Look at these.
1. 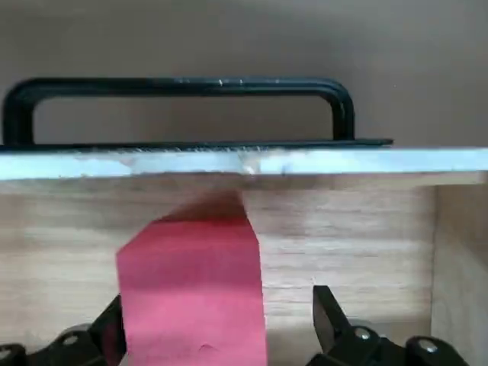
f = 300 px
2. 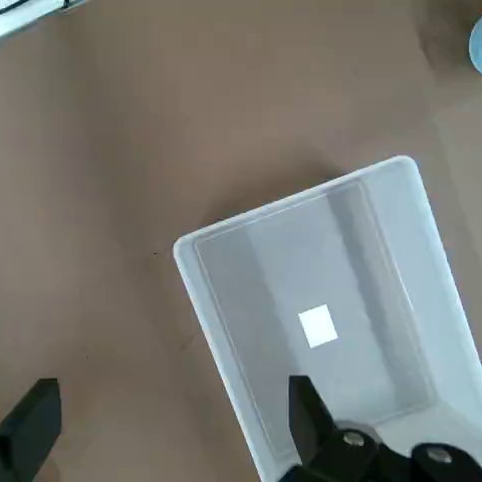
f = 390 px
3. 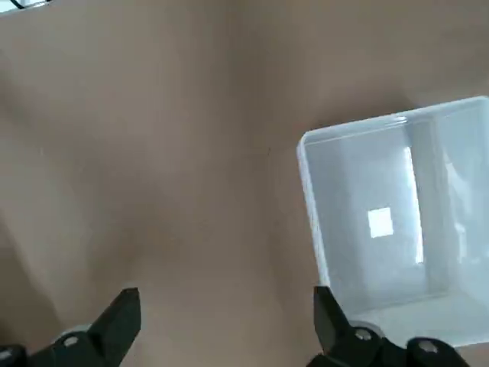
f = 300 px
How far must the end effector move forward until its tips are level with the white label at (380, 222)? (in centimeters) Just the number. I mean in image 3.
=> 31.8
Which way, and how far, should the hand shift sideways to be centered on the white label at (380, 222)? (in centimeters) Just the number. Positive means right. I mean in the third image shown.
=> 22.5
